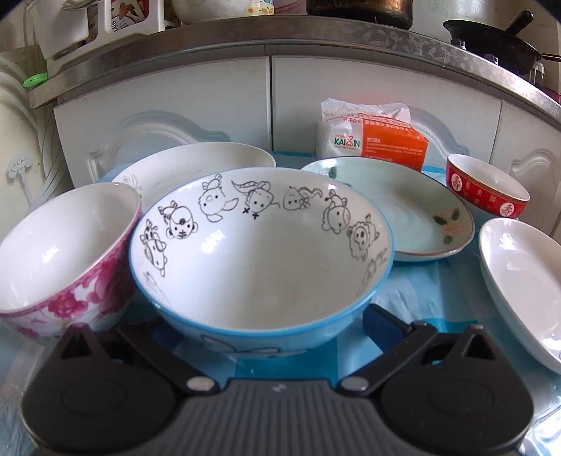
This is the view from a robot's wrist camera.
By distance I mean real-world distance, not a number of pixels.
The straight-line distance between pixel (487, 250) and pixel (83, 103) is 571 mm.
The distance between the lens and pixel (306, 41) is 257 mm.
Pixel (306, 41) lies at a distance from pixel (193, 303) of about 327 mm.
